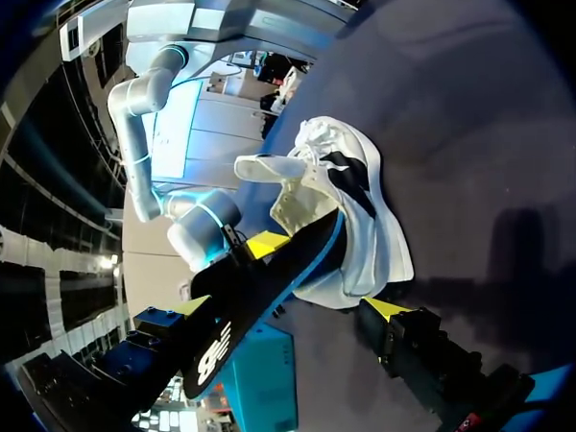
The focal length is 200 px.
In this image, the depth of point [244, 100] is roughly 275.6 cm.
In the comparison between point [400, 221] and point [272, 187], the closer to the camera is point [400, 221].
The range from the camera to point [351, 172] is 21.3 cm.
The depth at point [202, 121] is 232.3 cm.
